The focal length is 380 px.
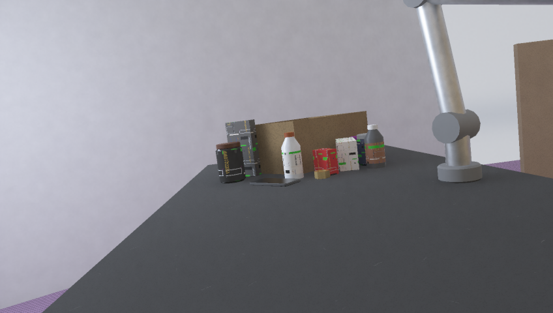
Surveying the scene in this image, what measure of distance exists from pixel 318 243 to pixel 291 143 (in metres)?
0.587

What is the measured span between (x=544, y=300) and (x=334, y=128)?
100.2 centimetres

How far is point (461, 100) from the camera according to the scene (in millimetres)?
810

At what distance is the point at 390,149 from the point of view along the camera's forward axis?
1568 mm

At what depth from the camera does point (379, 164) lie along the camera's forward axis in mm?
1127

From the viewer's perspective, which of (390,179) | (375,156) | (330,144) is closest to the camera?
(390,179)

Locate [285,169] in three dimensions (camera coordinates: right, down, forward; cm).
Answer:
(2.8, 4.0, 112.3)

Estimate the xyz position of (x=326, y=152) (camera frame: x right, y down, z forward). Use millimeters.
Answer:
(144, -10, 1092)

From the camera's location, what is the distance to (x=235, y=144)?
118.9 cm

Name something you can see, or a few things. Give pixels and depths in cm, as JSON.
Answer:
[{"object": "jar", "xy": [230, 162], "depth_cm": 118.0}, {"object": "bottle", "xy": [374, 148], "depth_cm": 112.2}, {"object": "box", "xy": [326, 160], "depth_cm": 109.8}]

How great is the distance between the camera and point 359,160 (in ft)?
3.992

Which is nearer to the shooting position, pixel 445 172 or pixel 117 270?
pixel 117 270

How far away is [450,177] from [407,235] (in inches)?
13.59

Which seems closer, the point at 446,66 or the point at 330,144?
the point at 446,66

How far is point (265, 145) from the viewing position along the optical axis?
4.217 ft

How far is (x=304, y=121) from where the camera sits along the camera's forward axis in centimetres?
120.7

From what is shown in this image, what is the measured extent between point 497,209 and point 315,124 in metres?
0.707

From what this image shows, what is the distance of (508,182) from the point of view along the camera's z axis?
763mm
